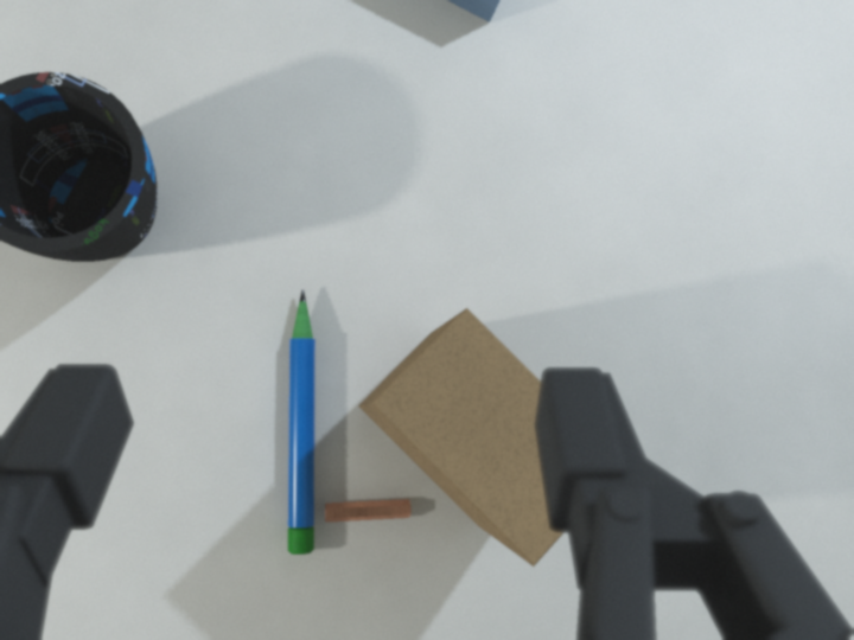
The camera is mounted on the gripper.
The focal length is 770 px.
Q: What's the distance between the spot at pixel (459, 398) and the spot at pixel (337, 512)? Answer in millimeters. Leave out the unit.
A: 98
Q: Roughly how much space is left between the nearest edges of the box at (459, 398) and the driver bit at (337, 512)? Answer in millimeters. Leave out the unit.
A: 13
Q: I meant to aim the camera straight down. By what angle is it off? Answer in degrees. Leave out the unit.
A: 10
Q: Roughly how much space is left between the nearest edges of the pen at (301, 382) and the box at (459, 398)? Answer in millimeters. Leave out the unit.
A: 18
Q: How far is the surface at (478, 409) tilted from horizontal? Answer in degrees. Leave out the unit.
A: 0
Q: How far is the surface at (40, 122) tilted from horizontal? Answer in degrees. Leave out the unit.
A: 83
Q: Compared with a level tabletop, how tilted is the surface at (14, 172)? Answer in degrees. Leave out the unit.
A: 81
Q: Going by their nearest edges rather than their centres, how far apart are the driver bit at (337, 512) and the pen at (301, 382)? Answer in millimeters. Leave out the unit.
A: 4
